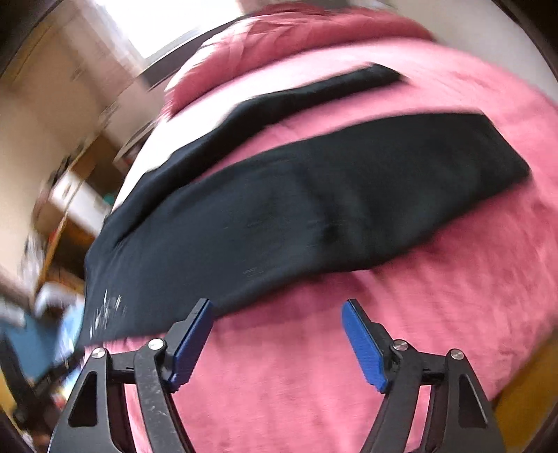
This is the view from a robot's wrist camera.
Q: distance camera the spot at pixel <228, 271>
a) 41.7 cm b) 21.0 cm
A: b
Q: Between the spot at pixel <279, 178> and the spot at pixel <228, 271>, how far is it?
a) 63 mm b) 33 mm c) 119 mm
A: c
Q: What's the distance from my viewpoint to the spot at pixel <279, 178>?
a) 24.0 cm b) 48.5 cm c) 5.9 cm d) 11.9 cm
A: a
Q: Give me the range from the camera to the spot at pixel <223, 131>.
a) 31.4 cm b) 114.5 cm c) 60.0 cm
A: a
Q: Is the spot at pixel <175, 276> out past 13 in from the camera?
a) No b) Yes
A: a
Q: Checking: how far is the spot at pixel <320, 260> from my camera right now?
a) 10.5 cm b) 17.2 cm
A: b
